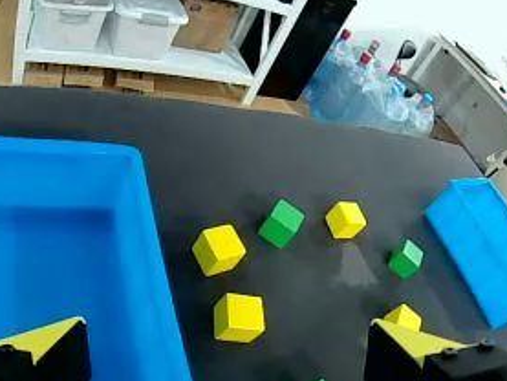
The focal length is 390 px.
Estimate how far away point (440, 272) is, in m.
0.46
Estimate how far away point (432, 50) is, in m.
2.61
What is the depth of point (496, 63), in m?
2.93
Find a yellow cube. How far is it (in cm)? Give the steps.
Location: (218, 248)
Edges: (198, 259), (238, 239)
Size in the image = sqrt((238 - 198)**2 + (259 - 239)**2) = 45 px
Real size ~ 3.7 cm
Distance = focal length * real size / size in the image = 390 * 3.7 / 45 = 32.1 cm
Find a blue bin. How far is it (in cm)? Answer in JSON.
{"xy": [504, 268], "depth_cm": 41.6}
